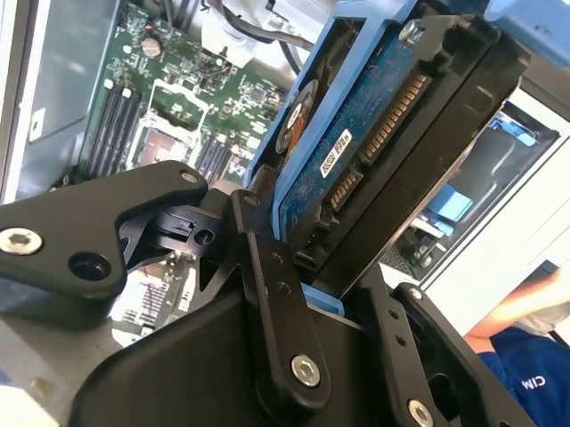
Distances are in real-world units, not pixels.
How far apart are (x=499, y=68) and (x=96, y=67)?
1.381 ft

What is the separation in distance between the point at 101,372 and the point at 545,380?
3.613 ft

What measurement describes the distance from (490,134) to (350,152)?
1.094ft

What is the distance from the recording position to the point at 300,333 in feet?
0.241

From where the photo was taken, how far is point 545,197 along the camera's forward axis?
1.707ft

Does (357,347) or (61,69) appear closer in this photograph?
(357,347)

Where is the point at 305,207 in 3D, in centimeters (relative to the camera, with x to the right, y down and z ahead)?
(0.7, -0.1, 11.1)

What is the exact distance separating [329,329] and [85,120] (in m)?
0.437

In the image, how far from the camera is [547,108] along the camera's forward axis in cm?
27.5

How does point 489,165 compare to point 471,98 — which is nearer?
point 471,98

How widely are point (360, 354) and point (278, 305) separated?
0.092 ft

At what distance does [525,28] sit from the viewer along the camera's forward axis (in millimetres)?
72

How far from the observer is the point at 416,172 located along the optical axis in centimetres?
9.0

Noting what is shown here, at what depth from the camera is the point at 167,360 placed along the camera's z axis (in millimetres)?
62

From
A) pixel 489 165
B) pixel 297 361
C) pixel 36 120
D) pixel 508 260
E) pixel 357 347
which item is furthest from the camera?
pixel 508 260

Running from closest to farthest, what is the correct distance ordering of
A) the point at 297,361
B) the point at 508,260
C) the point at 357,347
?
the point at 297,361
the point at 357,347
the point at 508,260

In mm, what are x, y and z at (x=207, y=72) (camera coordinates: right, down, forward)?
(-87, -160, 402)

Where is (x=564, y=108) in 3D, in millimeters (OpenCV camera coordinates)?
(221, -82, 274)

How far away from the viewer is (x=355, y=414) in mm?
72

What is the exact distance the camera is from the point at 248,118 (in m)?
0.429

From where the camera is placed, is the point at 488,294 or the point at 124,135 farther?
the point at 488,294

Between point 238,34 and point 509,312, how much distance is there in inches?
33.84

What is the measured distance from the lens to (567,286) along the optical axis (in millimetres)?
771
